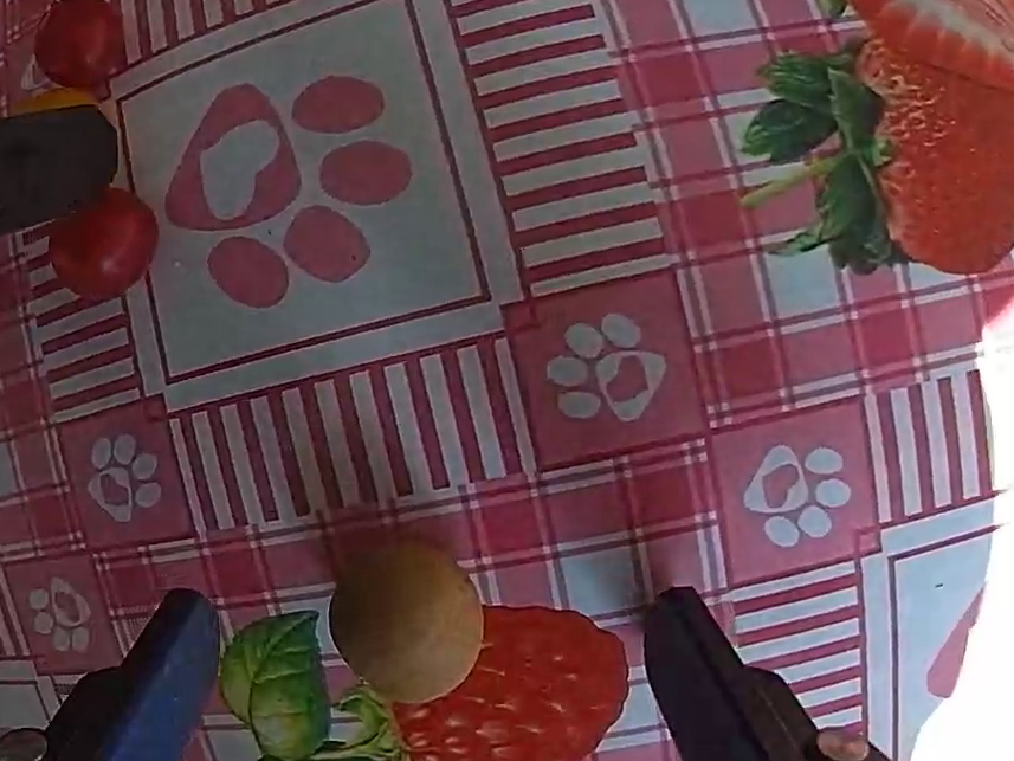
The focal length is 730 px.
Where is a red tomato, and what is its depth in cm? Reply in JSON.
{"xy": [102, 249], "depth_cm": 12.2}
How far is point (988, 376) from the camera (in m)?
0.10
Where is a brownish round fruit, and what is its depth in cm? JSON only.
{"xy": [404, 612], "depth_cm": 11.0}
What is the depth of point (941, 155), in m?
0.10
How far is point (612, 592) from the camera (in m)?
0.12
